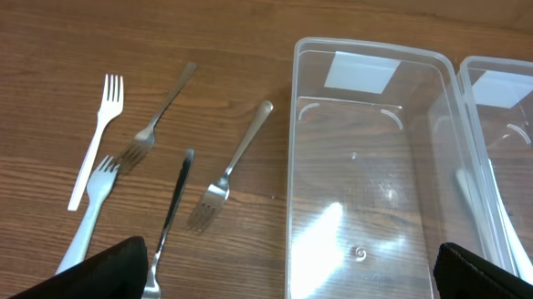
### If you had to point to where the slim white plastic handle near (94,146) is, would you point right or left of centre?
left

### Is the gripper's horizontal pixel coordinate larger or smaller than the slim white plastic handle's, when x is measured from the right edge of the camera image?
smaller

